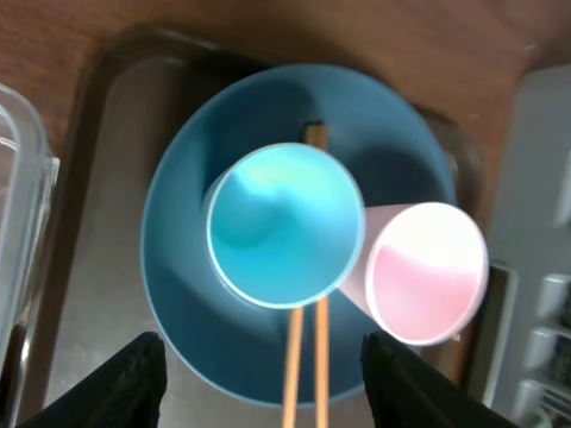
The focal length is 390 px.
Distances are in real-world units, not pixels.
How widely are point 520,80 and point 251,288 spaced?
31.5 centimetres

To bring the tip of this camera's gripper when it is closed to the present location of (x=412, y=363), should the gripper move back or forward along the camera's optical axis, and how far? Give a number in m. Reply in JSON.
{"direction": "back", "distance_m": 0.020}

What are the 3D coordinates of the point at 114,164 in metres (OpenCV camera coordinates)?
(-0.104, -0.030, 0.228)

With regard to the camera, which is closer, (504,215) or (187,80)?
(187,80)

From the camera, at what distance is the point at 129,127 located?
0.230 m

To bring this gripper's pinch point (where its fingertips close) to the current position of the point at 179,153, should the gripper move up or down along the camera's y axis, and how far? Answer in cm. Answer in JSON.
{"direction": "up", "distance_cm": 6.6}

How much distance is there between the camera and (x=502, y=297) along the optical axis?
321mm

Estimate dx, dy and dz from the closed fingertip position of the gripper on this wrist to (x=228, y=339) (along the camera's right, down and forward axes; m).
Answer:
(-0.029, 0.047, 0.151)

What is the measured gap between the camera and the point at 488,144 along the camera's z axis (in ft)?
1.112

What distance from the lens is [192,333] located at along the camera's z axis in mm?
222

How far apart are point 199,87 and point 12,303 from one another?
0.166m

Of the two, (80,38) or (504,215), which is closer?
(80,38)

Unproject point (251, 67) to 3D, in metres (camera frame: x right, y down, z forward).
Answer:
(-0.023, -0.098, 0.257)

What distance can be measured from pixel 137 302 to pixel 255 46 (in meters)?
0.184

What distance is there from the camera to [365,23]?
28.6 cm

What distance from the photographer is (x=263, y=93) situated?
0.722 ft

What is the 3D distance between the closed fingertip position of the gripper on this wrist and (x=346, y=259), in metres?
0.103

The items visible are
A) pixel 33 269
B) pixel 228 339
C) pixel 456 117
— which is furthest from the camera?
pixel 456 117

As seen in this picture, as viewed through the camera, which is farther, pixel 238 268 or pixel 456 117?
pixel 456 117

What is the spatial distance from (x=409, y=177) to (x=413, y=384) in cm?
21.6

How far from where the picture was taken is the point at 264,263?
0.225 metres

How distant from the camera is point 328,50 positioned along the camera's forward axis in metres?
0.277

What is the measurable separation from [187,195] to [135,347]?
0.162 meters

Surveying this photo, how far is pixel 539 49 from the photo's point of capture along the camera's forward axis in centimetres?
35.3

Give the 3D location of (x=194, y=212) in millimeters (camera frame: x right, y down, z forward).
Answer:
(-58, -1, 243)

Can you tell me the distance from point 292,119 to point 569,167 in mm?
212

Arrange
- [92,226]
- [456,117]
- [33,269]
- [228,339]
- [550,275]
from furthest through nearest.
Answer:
[456,117]
[550,275]
[228,339]
[92,226]
[33,269]
